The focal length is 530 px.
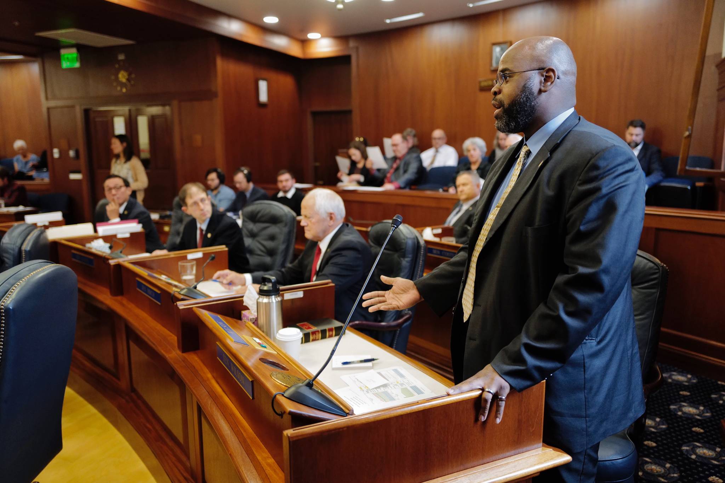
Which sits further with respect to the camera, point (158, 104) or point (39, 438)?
point (158, 104)

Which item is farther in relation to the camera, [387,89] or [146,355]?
[387,89]

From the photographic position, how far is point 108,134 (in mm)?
8422

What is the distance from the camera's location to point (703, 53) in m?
3.31

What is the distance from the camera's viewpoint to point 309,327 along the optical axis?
6.39ft

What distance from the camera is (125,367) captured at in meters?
2.59

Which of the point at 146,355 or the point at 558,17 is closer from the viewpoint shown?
the point at 146,355

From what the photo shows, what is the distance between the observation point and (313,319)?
2082 millimetres

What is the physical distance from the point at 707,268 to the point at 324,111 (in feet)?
22.7

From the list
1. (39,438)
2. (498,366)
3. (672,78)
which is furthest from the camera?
(672,78)

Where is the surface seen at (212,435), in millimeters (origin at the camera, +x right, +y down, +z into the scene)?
(-435, 564, 1534)

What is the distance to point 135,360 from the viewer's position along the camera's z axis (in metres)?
2.46

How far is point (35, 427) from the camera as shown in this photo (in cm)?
160

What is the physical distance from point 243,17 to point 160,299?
5.97 meters

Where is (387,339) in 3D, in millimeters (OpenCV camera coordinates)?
(121, 471, 2529)

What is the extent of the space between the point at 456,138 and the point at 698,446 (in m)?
5.68

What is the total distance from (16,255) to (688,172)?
406 centimetres

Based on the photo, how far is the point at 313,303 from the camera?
2.09 metres

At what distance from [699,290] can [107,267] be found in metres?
3.51

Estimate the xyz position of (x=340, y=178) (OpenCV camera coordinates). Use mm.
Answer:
(-300, -856, 7145)

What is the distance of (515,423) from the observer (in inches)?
45.6

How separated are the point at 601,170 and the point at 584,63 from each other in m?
5.94

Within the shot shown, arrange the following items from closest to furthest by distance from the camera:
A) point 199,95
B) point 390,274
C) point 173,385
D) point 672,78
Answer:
point 173,385, point 390,274, point 672,78, point 199,95
